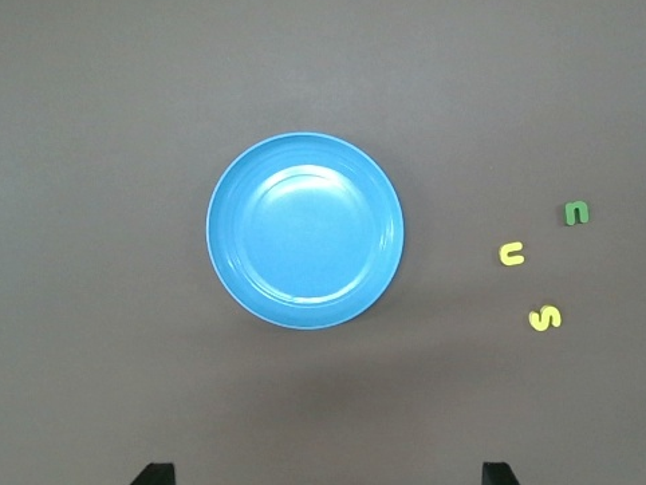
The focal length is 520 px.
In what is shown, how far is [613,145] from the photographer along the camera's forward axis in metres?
0.52

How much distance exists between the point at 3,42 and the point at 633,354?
0.73 meters

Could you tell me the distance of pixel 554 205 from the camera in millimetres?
532

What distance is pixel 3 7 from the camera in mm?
547

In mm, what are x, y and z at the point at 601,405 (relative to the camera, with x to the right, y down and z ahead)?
(312, 183, 548)

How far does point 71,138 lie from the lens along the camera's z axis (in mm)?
554

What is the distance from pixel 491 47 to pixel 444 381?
352mm

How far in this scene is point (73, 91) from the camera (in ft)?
1.80

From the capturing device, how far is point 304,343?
56.0 centimetres

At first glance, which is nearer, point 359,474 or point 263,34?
point 263,34

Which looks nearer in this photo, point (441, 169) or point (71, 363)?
point (441, 169)

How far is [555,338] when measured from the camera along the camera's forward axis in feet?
1.79

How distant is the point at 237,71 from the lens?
53.9 cm

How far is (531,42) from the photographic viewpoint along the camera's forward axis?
520mm

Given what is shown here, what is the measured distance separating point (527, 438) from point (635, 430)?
4.94 inches

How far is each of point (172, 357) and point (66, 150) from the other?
9.39 inches

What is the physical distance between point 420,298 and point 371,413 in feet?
0.46

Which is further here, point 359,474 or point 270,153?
point 359,474

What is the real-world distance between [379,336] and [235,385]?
167mm

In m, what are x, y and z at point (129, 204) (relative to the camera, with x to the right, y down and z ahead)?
(-0.199, -0.039, 0.557)

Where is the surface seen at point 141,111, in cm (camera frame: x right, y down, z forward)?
(-18.2, -13.1, 54.8)
